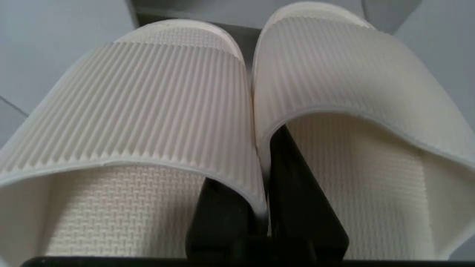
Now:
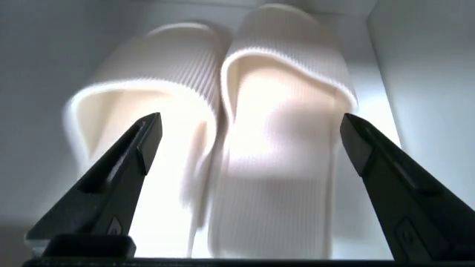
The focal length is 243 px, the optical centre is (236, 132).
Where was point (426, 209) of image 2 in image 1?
on the gripper
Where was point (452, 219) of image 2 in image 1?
on the gripper
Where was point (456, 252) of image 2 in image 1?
on the gripper
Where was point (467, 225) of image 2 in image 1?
on the gripper
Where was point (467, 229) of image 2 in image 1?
on the gripper
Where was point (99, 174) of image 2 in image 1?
on the gripper
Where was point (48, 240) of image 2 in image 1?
on the gripper
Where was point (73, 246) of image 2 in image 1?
on the gripper
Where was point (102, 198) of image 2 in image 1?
on the gripper
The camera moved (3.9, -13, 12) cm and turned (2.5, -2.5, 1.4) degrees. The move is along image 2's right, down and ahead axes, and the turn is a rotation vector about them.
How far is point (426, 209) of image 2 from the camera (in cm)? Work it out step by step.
Match in image 1: it moves with the camera, so can't triangulate
Estimated depth ≈ 7.0 cm
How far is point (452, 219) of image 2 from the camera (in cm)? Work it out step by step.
Match in image 1: it moves with the camera, so can't triangulate
Estimated depth ≈ 6.7 cm
